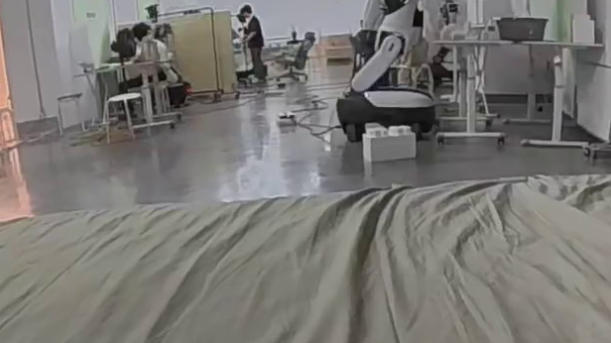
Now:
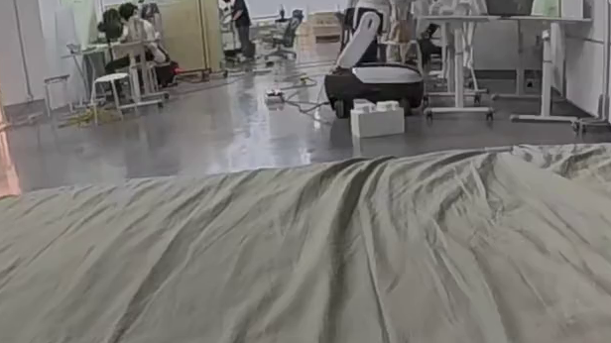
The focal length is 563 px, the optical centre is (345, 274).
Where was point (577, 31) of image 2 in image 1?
[589, 56]
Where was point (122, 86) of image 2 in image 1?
[135, 106]
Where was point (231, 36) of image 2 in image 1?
[243, 57]
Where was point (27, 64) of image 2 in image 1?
[40, 82]
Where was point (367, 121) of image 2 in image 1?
[379, 145]
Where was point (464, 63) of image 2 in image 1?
[476, 88]
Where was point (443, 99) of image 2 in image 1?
[455, 124]
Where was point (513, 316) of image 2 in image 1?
out of view
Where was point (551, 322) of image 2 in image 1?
out of view
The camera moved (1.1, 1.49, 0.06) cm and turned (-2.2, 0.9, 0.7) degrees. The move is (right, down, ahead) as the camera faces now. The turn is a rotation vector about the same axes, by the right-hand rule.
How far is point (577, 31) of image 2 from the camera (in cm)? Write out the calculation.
In image 1: (589, 56)
Lens distortion: too large to triangulate
Depth ~ 353.2 cm
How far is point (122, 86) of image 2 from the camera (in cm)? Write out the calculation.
In image 1: (135, 106)
Lens distortion: too large to triangulate
Depth ~ 558.2 cm
